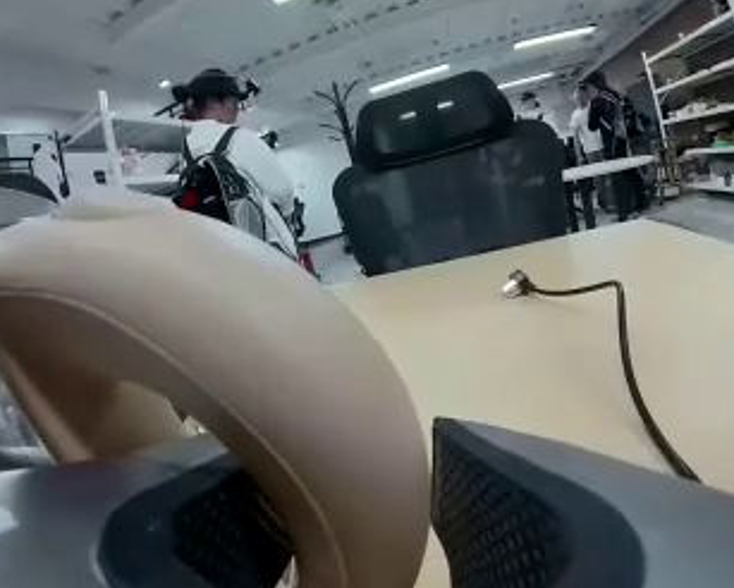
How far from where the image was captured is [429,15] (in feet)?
7.74

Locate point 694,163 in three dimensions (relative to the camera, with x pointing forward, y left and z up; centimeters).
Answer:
(262.8, -319.3, 118.9)

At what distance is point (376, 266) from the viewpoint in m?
0.61

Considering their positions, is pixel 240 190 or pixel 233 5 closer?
pixel 240 190

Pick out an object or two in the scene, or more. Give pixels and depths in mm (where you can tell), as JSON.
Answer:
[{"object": "curved handle", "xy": [257, 366]}, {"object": "loose plug", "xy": [522, 283], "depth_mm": 322}]

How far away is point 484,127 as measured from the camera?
0.51 meters

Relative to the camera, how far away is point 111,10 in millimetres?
1437

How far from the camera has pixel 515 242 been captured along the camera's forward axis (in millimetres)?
553

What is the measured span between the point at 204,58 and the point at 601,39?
400.7 centimetres

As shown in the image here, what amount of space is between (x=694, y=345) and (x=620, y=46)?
4.65m

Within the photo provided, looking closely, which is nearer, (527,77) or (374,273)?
(374,273)

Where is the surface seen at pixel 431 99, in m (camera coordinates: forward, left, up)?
(0.520, -0.102, 0.309)

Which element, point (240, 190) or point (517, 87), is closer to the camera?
point (240, 190)

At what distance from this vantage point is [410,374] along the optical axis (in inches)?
10.22

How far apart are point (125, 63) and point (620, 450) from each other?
3061 millimetres

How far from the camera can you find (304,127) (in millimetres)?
3419

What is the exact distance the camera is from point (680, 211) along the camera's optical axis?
2365 mm

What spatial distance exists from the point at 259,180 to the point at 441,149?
527mm
